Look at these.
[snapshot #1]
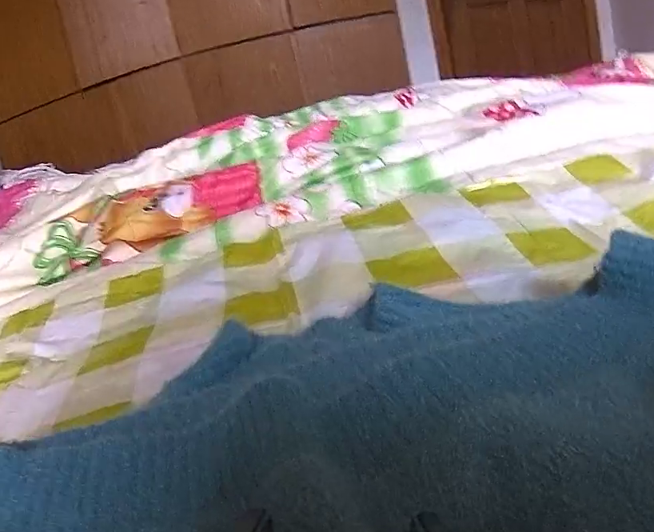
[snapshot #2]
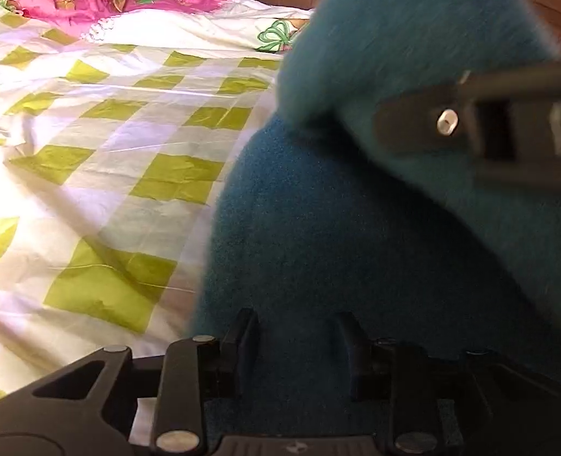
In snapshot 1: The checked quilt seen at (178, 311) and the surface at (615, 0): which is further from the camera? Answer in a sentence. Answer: The surface at (615, 0) is farther.
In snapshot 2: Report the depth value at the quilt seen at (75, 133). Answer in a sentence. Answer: I'd estimate 322 millimeters.
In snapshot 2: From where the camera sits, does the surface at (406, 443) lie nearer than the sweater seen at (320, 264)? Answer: yep
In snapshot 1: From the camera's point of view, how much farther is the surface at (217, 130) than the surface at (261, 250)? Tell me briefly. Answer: Estimated 484 millimeters.
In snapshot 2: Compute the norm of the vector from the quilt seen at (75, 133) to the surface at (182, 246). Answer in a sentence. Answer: I get 193 millimeters.
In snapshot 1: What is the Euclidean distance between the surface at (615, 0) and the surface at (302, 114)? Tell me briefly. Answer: About 2476 millimeters.
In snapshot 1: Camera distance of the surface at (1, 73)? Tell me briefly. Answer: Approximately 2033 millimeters.
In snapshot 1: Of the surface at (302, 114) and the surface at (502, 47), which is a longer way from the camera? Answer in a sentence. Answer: The surface at (502, 47) sits farther back.
